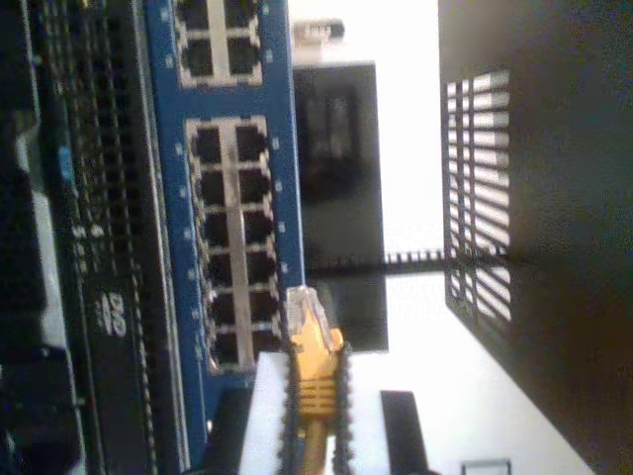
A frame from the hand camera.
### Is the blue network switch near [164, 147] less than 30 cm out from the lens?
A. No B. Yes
B

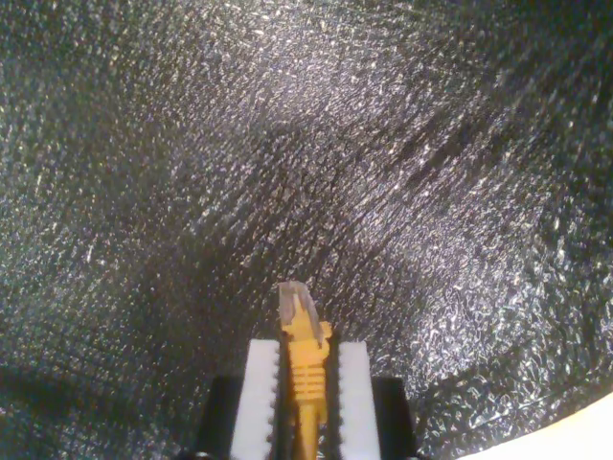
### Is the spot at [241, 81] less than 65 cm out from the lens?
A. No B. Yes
B

